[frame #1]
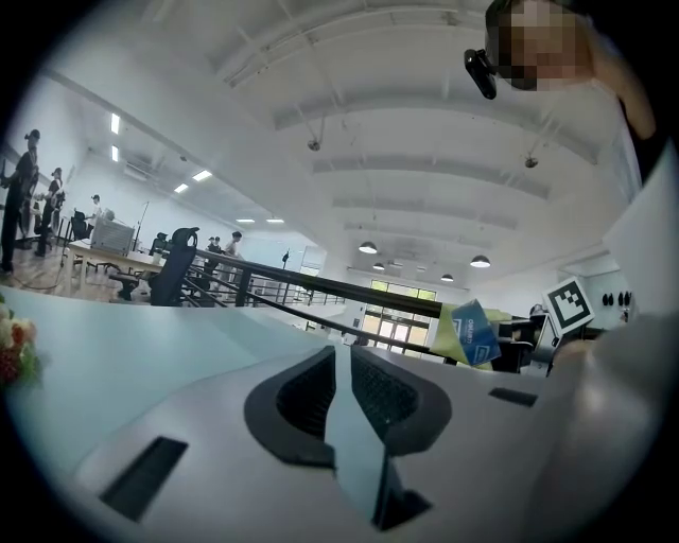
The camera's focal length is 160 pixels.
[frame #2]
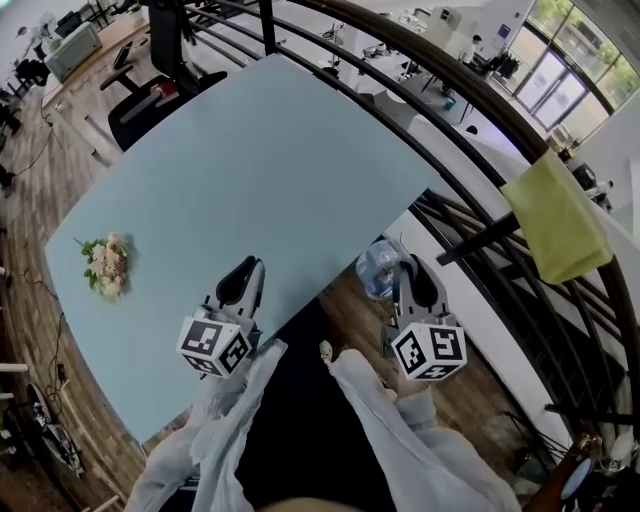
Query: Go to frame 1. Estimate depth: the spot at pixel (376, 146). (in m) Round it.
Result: 2.7 m
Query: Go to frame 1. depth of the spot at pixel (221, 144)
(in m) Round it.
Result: 1.6 m
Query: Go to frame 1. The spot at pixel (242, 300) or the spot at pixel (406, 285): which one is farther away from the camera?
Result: the spot at pixel (406, 285)
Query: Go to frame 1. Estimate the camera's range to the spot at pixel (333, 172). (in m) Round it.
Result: 3.6 m
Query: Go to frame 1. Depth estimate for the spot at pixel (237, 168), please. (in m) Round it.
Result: 2.0 m
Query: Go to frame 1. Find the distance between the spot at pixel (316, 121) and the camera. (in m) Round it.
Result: 2.2 m
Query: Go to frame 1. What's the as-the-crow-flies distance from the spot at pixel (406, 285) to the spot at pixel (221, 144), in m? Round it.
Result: 7.0 m
